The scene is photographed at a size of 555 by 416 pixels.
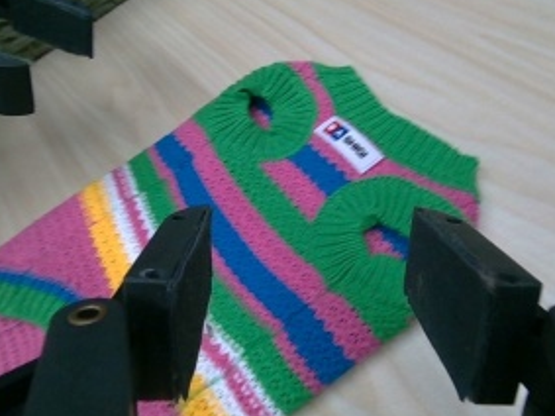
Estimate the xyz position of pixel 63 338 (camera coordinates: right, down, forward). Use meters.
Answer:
(-0.031, 0.019, 0.061)

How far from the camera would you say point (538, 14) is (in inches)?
9.45

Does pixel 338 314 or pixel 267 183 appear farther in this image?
pixel 267 183

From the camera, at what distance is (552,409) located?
63mm

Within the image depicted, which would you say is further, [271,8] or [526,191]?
[271,8]

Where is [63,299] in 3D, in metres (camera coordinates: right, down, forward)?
(-0.106, 0.045, 0.208)

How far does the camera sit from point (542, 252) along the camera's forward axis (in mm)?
176

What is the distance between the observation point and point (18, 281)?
21.9 cm

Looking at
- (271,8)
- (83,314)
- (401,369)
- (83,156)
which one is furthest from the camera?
(271,8)

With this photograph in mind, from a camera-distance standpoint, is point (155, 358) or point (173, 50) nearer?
point (155, 358)

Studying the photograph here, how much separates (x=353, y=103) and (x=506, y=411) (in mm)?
154

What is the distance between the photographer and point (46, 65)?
1.082 ft

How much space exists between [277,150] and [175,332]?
16.4 cm

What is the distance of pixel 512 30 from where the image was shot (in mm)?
238

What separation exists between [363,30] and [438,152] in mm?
108

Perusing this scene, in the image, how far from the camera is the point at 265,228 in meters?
0.20

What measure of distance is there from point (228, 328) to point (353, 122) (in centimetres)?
12.0

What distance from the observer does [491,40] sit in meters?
0.24

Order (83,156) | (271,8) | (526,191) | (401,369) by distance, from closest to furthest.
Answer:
(401,369), (526,191), (83,156), (271,8)

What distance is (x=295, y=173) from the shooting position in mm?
215

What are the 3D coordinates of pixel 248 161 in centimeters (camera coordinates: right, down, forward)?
(-1.5, -2.4, 22.2)

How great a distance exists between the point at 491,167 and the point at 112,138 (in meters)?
0.22

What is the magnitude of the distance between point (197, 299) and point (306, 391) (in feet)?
0.32
